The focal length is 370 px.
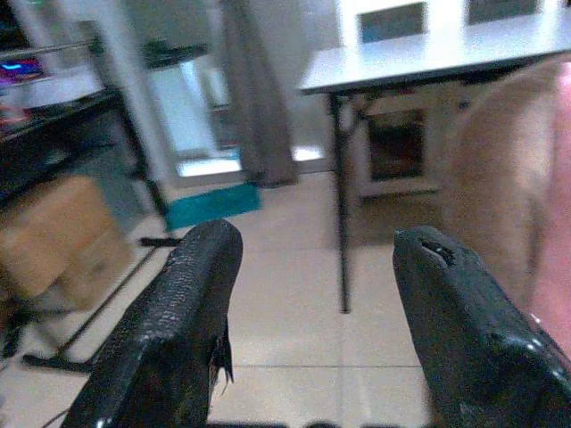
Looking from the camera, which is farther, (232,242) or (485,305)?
(232,242)

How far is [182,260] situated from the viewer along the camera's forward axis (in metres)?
0.073

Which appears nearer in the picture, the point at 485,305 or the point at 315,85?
the point at 485,305

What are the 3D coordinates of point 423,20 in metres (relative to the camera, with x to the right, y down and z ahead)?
(0.449, -0.649, 1.233)

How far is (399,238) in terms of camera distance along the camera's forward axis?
10.1 cm

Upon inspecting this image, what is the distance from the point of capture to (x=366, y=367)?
98.7cm

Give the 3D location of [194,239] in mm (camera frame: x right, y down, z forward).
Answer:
(-22, 6, 85)

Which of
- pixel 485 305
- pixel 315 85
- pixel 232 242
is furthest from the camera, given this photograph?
pixel 315 85

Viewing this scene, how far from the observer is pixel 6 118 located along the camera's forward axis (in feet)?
3.695

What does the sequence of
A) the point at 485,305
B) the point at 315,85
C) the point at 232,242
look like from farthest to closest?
the point at 315,85 → the point at 232,242 → the point at 485,305

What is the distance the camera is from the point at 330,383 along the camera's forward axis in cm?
96.7

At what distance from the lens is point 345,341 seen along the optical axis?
1058 mm

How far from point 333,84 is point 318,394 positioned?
2.556ft

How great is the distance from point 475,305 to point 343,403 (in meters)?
0.983

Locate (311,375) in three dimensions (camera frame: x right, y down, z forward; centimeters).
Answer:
(5.8, 44.3, 99.3)

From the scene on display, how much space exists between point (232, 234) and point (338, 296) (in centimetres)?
115.3

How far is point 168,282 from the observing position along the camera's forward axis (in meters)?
0.068

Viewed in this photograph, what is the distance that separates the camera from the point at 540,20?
42.54 inches

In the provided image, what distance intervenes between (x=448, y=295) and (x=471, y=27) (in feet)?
4.554

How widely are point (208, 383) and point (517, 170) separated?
57.1cm

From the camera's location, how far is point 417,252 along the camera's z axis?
0.085m

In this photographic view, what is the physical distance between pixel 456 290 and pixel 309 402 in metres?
0.989
